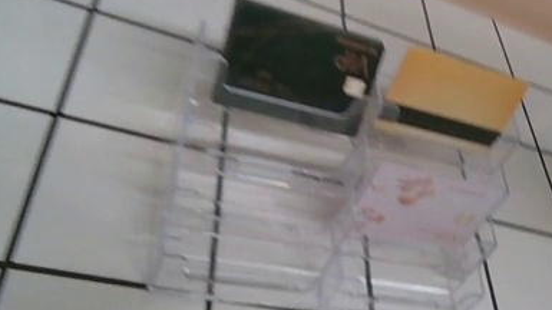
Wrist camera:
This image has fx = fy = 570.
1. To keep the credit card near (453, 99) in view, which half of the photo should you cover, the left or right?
left
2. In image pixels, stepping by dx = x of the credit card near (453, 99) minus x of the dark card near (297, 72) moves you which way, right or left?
right
